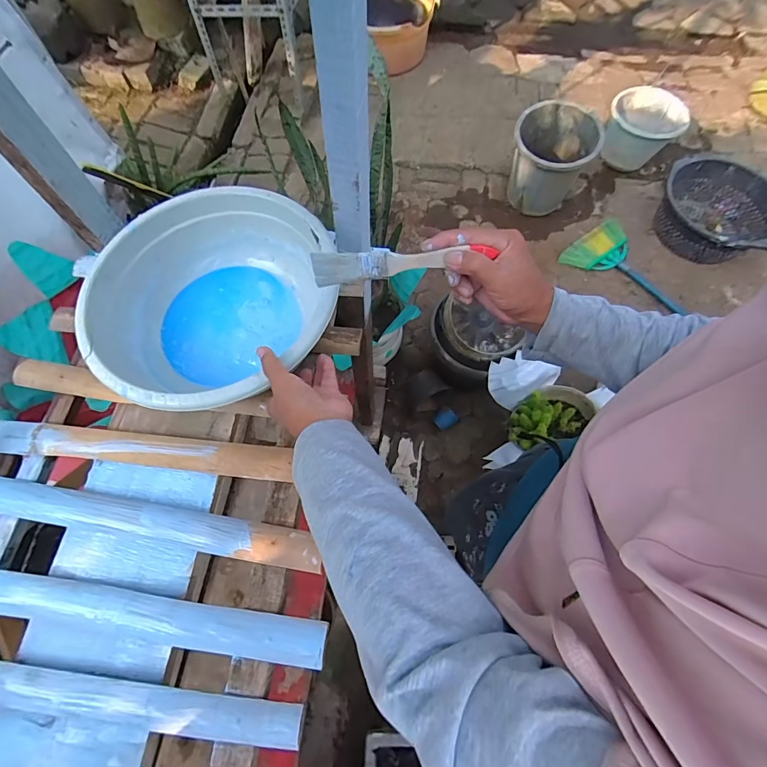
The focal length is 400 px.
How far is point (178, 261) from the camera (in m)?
0.46
